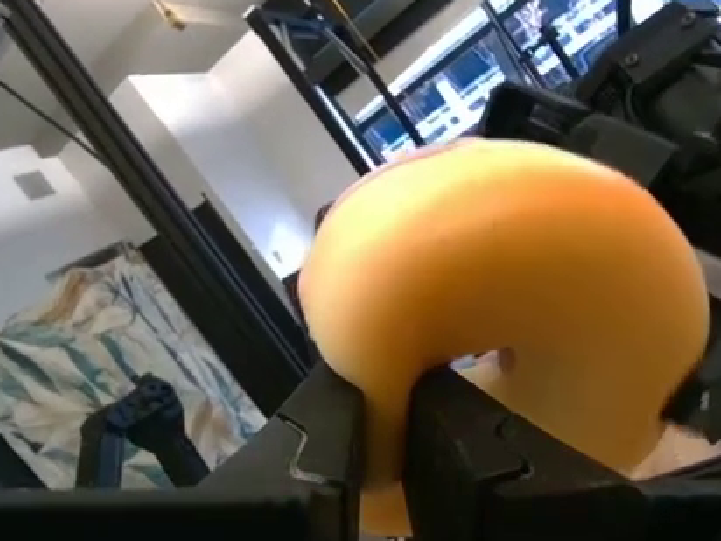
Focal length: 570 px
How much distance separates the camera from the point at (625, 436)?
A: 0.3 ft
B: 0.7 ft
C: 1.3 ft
A
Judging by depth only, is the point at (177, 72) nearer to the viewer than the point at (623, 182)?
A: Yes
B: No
B
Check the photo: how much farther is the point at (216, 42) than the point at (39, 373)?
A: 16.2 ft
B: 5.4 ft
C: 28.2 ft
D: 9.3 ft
B
